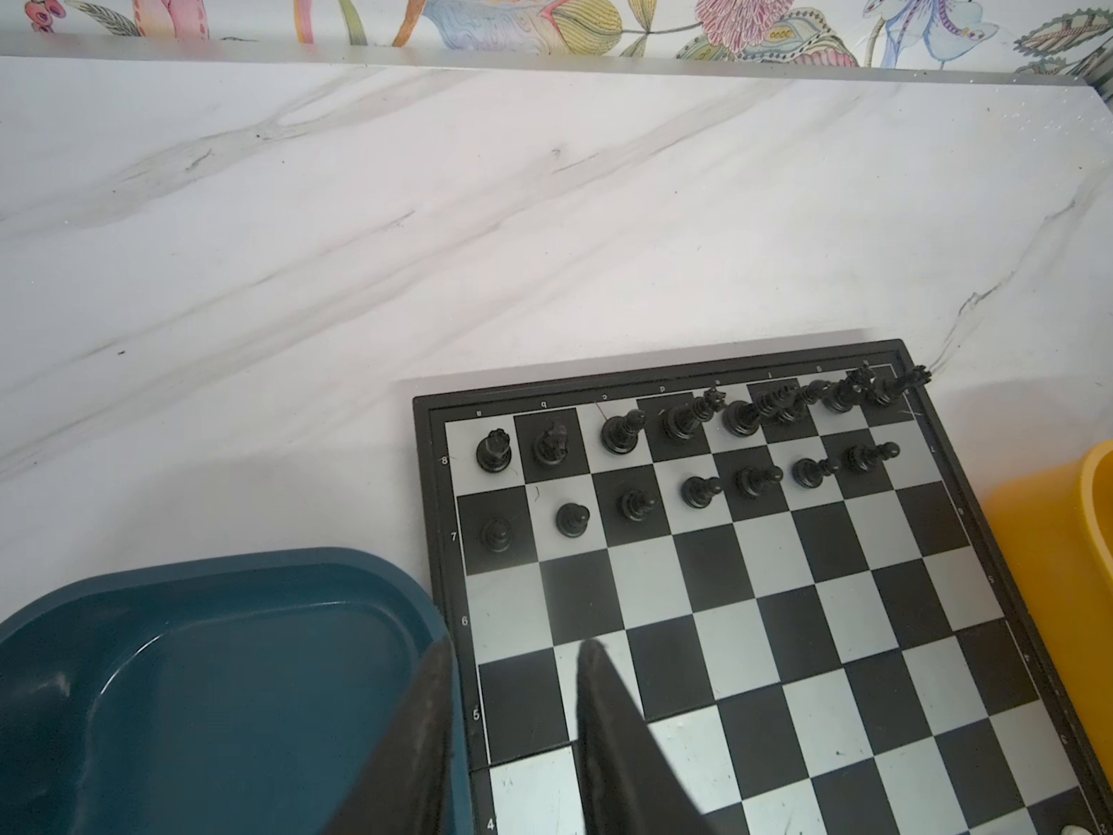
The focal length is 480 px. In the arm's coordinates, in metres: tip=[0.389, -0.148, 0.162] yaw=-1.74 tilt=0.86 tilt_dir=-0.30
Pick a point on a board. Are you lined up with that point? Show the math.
Board: pixel (813, 630)
Where the gripper would land, going straight down: (468, 638)
Gap right in the image ≈ 0.174 m
Gap up in the image ≈ 0.000 m
Image right, in the arm's axes = (cos(yaw), sin(yaw)) = (cos(-1.74), sin(-1.74)) = (-0.168, -0.986)
Image up, in the arm's axes = (-sin(yaw), cos(yaw)) = (0.986, -0.168)
Move = gap right × image right + gap up × image up = 0.174 × (-0.168, -0.986) + 0.000 × (0.986, -0.168) = (-0.029, -0.172) m
Target = tip + move = (0.389, -0.148) + (-0.029, -0.172) = (0.360, -0.320) m
Length of the move = √((-0.029)² + (-0.172)²) = 0.174 m
Lined up (within 0.02 m)? 0.174 ≥ 0.02, so no
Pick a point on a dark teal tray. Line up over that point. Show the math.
Dark teal tray: pixel (181, 701)
Where the gripper would land, going straight down: (468, 638)
Gap right in the image ≈ -0.121 m
Gap up in the image ≈ -0.022 m
Image right, in the arm's axes = (cos(yaw), sin(yaw)) = (cos(-1.74), sin(-1.74)) = (-0.168, -0.986)
Image up, in the arm's axes = (-sin(yaw), cos(yaw)) = (0.986, -0.168)
Move = gap right × image right + gap up × image up = -0.121 × (-0.168, -0.986) + (-0.022) × (0.986, -0.168) = (-0.001, 0.123) m
Target = tip + move = (0.389, -0.148) + (-0.001, 0.123) = (0.388, -0.025) m
Length of the move = √((-0.001)² + 0.123²) = 0.123 m
Lined up before moving (within 0.02 m)? 0.123 ≥ 0.02, so no
